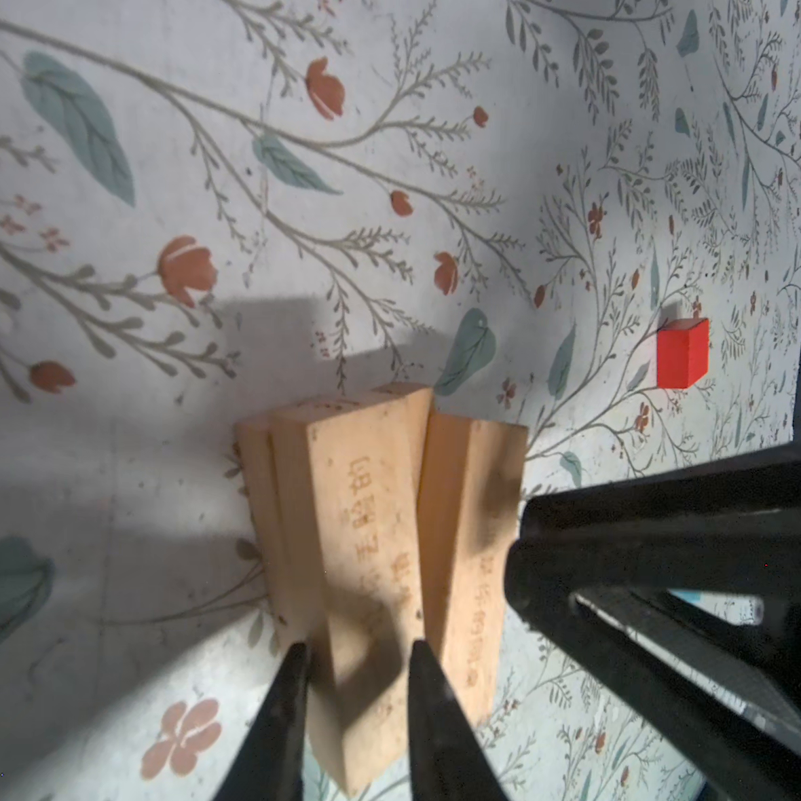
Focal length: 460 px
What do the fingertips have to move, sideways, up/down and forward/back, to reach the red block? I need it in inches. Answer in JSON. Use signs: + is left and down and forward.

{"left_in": -6.7, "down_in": -0.5, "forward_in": 6.4}

